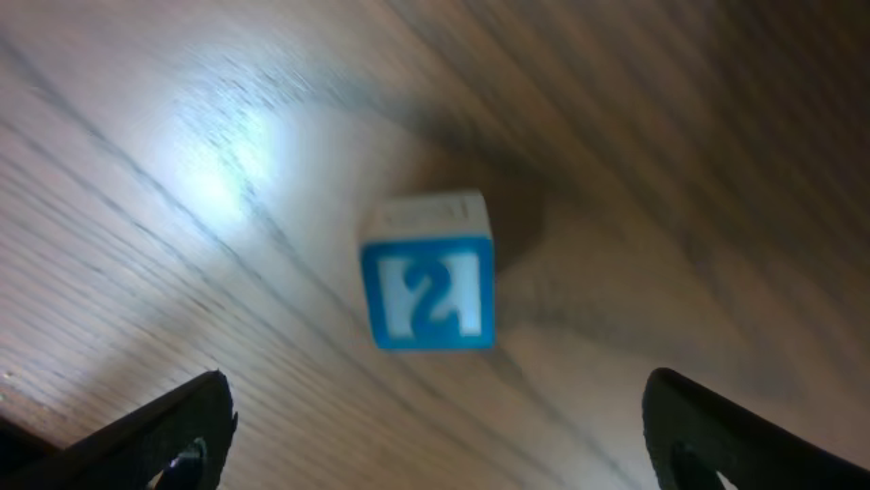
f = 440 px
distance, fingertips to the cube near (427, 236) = 3.7cm
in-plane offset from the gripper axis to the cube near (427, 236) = 0.1cm to the left and 3.1cm up
